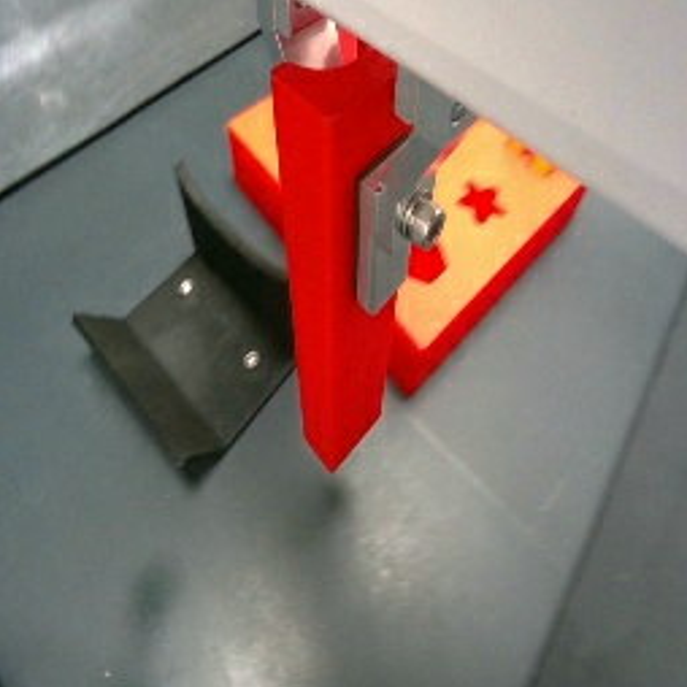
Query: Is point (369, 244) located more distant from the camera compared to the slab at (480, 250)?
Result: No.
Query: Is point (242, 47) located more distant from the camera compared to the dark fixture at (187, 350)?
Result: Yes.
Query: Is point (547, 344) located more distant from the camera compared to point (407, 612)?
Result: Yes.
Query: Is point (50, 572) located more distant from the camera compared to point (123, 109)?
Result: No.
